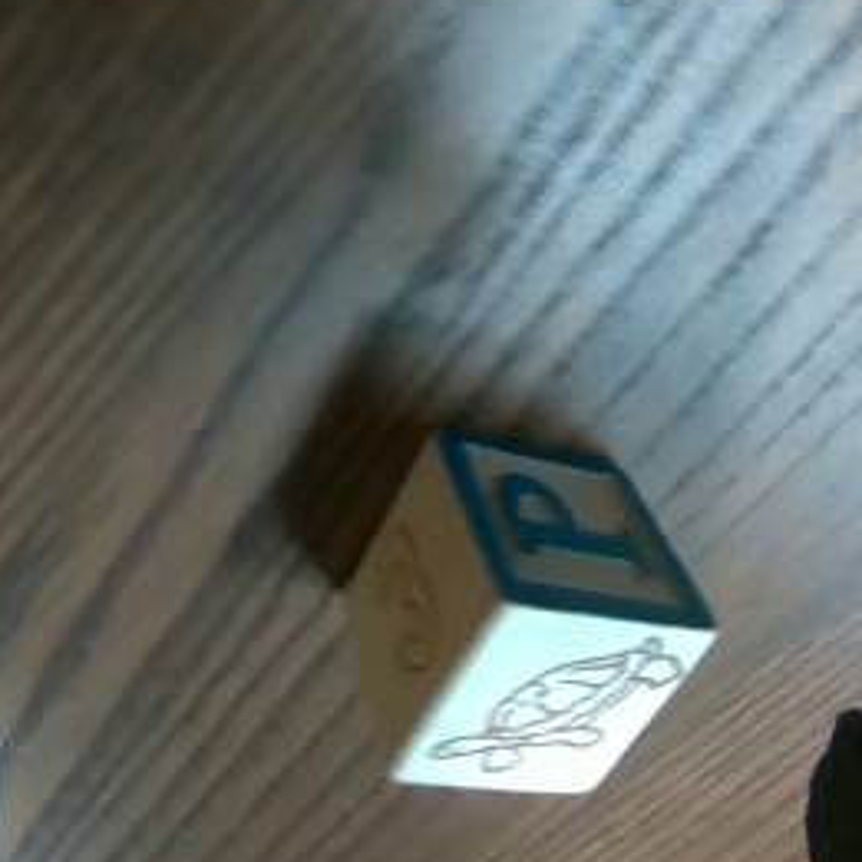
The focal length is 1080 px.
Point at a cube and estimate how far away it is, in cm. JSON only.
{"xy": [526, 606], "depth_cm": 10.9}
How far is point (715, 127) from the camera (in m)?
0.114
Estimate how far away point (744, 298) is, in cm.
12.9
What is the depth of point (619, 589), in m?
0.117
